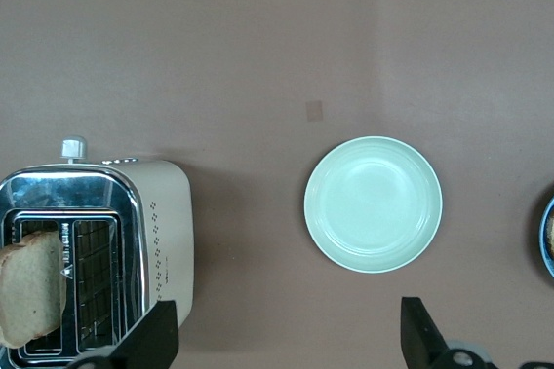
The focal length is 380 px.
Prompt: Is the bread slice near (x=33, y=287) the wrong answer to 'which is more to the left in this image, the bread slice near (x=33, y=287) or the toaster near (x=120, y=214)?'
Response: no

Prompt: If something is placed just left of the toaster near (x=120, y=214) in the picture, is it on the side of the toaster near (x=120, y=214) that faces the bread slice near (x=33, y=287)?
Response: yes

